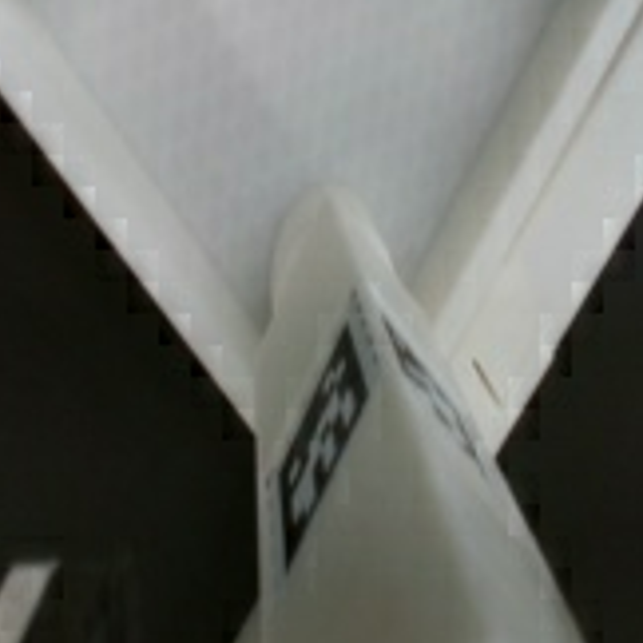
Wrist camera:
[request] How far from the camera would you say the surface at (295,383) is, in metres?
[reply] 0.112 metres
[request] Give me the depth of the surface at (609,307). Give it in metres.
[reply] 0.198 metres
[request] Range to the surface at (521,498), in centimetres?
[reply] 20.7 centimetres
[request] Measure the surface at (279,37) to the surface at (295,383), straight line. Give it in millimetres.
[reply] 78 millimetres
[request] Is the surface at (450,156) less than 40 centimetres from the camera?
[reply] Yes
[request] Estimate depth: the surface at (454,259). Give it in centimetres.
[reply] 16.8 centimetres
